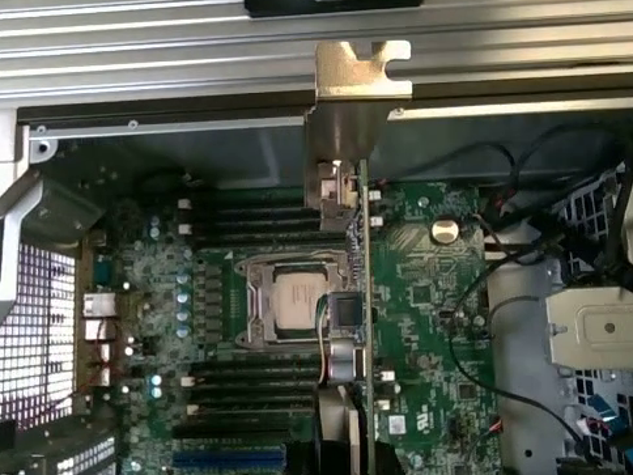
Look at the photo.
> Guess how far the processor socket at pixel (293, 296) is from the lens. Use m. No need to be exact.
0.39 m
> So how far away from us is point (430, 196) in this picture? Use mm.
413 mm
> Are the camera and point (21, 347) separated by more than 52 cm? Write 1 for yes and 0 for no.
0
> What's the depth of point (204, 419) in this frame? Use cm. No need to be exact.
38 cm
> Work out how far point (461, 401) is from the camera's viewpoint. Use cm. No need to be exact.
38 cm
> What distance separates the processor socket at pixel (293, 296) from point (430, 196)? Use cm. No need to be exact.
13 cm
